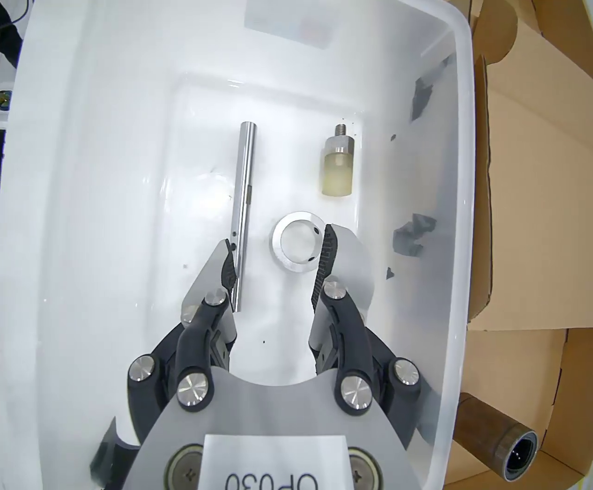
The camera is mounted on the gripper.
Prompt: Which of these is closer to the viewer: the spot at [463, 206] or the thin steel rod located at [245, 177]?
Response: The spot at [463, 206].

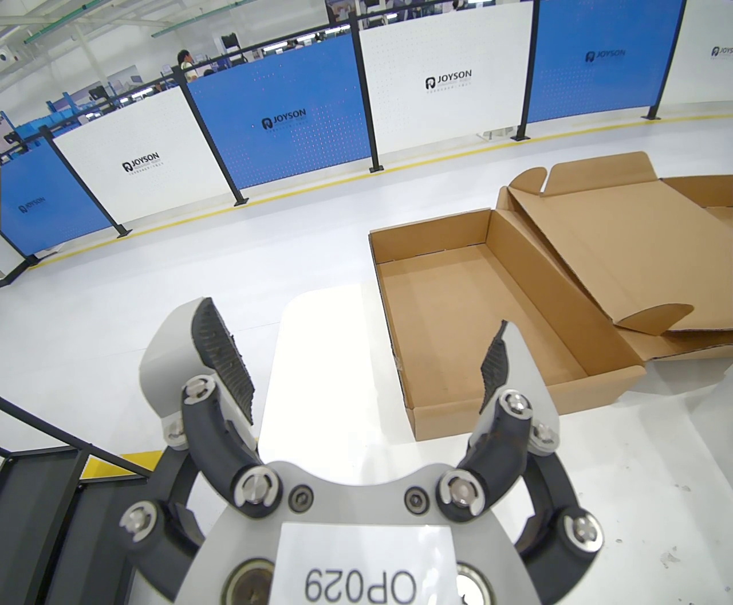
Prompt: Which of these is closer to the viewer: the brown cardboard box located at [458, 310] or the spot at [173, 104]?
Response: The brown cardboard box located at [458, 310].

